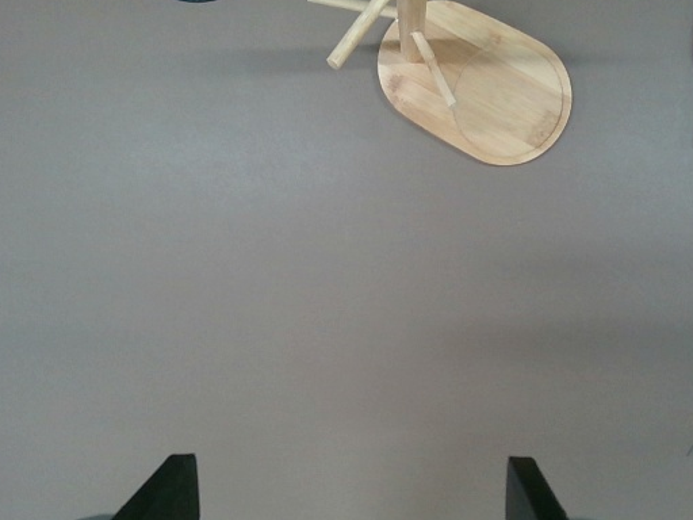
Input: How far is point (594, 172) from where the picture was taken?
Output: Estimated at 0.572 metres.
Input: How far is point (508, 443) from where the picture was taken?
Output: Estimated at 0.618 metres.
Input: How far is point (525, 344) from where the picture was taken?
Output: Estimated at 0.603 metres.
